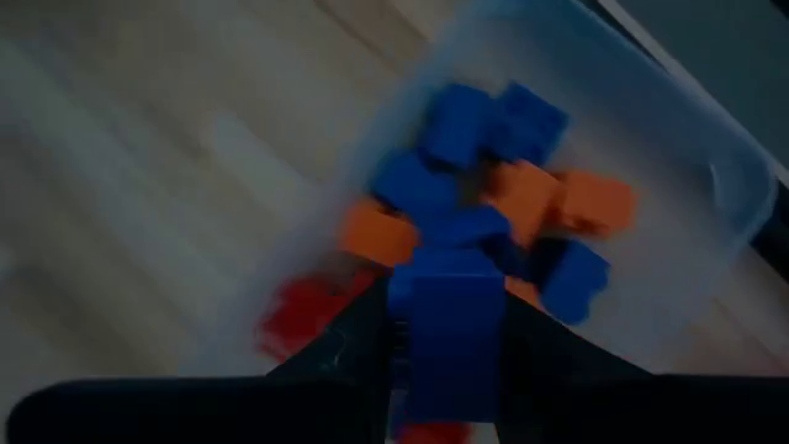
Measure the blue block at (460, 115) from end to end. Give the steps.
True size ≈ 3.4 cm
Edge pixels: (445, 163), (470, 87)
Size in pixels = √((470 − 445)² + (163 − 87)²) = 80 px
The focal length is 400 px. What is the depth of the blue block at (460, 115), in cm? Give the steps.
Depth = focal length × true size / size in pixels = 400 × 3.4 / 80 = 17.0 cm
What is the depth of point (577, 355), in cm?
6.4
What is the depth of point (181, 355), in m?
0.20
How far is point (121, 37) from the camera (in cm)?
19.3
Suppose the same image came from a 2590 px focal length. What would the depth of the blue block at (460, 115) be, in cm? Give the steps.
Depth = focal length × true size / size in pixels = 2590 × 3.4 / 80 = 110.1 cm
